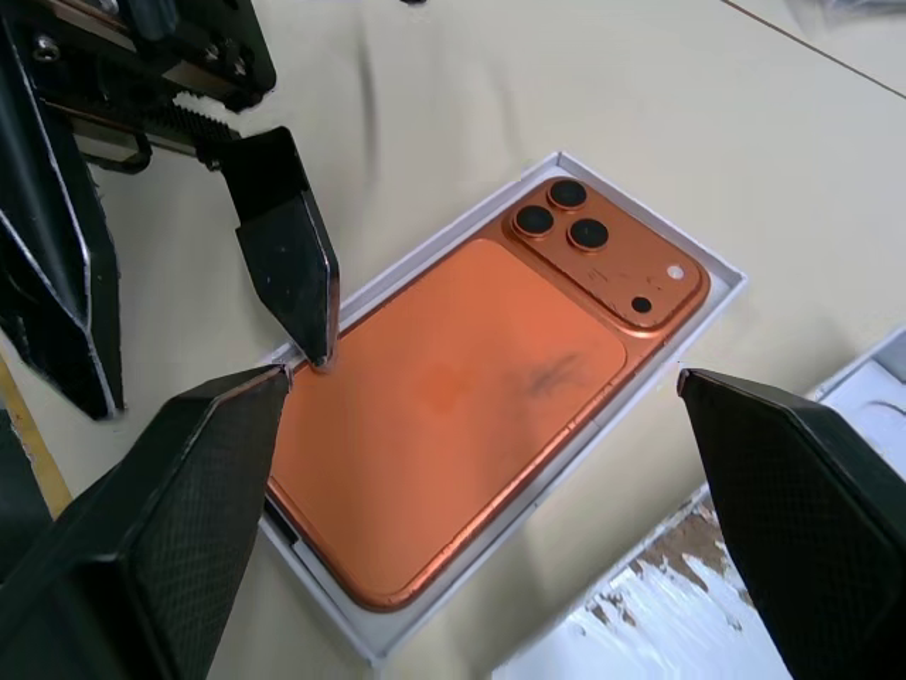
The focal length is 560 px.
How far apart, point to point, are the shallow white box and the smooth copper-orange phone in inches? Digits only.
4.8
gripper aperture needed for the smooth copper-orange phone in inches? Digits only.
2.9
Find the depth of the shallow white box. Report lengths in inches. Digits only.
8.5
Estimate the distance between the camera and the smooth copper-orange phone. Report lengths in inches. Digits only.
6.5
